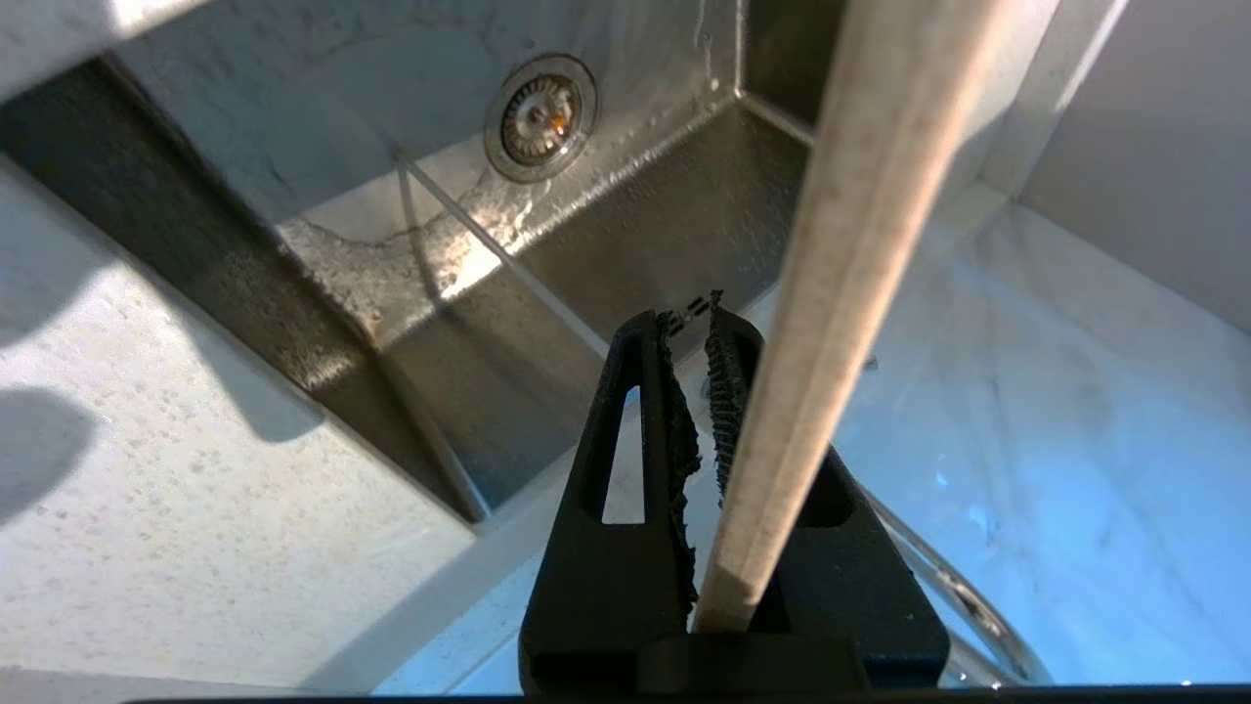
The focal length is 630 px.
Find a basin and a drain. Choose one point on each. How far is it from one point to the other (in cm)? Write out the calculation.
Basin: at (276, 109), depth ≈ 39.5 cm
Drain: at (540, 115), depth ≈ 54.0 cm
Difference across the image ≈ 15.6 cm
Depth difference = 54.0 − 39.5 = 14.5 cm
Distance = √(difference across the image² + depth difference²) = √(15.6² + 14.5²) = 21.3 cm
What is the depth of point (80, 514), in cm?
23.5
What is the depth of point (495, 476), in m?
0.511
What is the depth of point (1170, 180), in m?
0.575
